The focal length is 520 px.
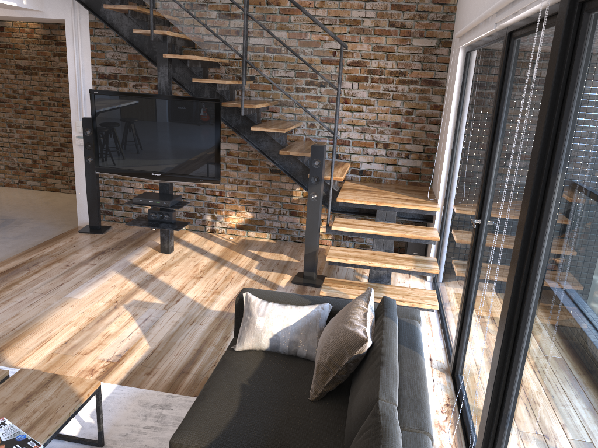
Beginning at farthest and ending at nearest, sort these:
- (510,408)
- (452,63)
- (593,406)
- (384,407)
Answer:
(452,63) → (510,408) → (384,407) → (593,406)

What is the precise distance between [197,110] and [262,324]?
247cm

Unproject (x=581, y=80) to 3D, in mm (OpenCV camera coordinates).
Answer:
(902, -482, 1650)

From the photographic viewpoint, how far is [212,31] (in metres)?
4.22

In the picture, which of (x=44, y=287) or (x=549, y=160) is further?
(x=44, y=287)

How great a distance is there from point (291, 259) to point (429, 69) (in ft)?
7.41

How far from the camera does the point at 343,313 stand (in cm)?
244

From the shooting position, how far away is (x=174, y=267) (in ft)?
15.5

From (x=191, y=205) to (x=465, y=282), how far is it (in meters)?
3.47

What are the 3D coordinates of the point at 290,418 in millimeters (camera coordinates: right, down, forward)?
(-35, 779, 2160)

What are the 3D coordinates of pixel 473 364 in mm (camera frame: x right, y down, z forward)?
(943, 720, 2802)

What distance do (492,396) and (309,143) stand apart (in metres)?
3.39

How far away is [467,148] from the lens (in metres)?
3.69

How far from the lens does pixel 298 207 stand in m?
5.53

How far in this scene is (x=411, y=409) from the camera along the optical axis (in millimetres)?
1914

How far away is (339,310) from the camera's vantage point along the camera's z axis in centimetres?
272

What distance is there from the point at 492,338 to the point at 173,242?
3437 millimetres

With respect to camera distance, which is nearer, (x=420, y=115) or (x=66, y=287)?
(x=66, y=287)

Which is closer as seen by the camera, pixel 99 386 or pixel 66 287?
pixel 99 386

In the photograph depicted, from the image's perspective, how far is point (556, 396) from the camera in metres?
1.57

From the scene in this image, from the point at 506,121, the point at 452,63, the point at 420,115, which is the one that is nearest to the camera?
the point at 506,121

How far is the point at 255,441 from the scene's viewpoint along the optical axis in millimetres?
2029

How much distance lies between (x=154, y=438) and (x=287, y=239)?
10.9 ft
